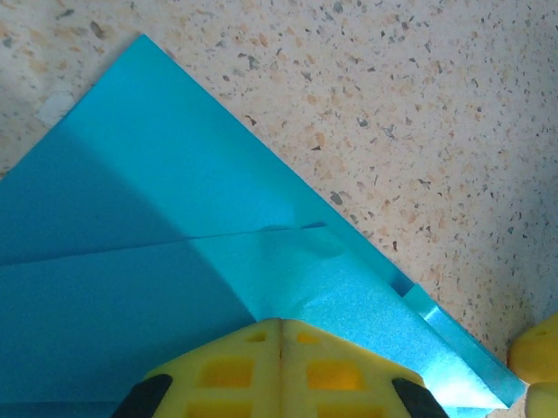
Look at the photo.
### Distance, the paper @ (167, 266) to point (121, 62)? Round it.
2 in.

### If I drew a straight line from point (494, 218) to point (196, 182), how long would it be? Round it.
5 in.

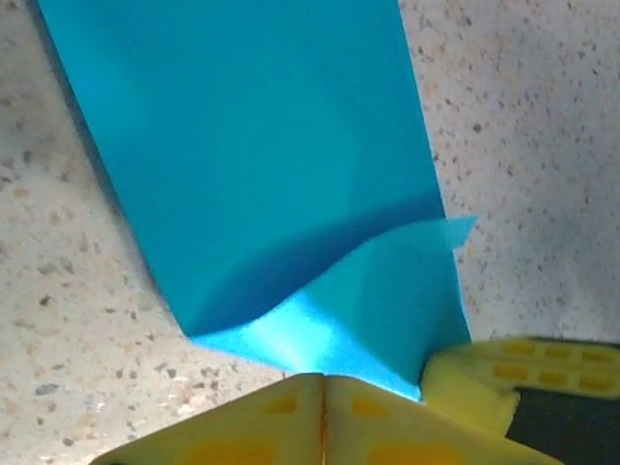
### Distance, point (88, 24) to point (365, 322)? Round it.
4 in.

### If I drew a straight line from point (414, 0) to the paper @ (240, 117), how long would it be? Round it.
3 in.

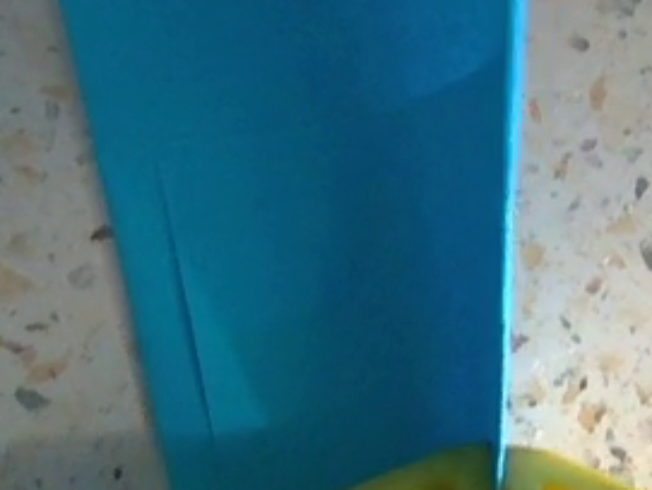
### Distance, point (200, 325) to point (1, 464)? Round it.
1 in.

